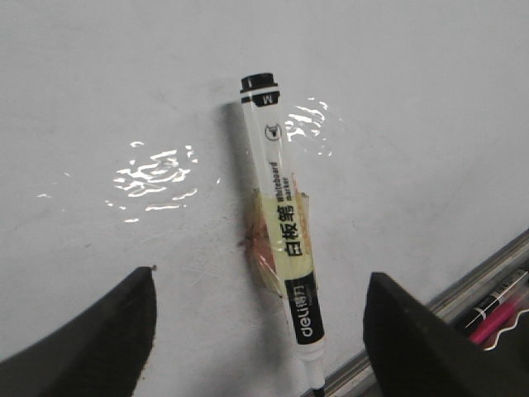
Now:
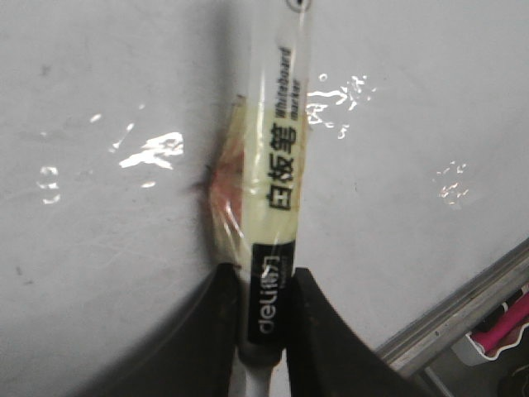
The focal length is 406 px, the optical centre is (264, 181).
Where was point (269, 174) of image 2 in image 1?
[283, 236]
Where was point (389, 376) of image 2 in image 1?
on the gripper
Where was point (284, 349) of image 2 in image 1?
on the gripper
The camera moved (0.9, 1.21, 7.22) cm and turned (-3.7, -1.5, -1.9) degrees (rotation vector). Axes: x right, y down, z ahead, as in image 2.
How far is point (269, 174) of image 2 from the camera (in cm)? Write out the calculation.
Match in image 1: (283, 236)
Lens distortion: small
Without the rotation = (283, 236) rotated by (3.7, 1.5, 1.9) degrees = (292, 210)
Disparity in y = 210 − 174 = 36 px
Pixels from centre = 210 − 181 = 29 px
Depth = (focal length × move down − pixels from centre × move ahead) / disparity = (406 × 1.21 − 29 × 7.22) / 36 = (491.26 − 209.38) / 36 = 281.88 / 36 = 7.8 cm
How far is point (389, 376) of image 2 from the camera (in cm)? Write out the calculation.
Match in image 1: it moves with the camera, so can't triangulate
Depth by eye ≈ 6.7 cm
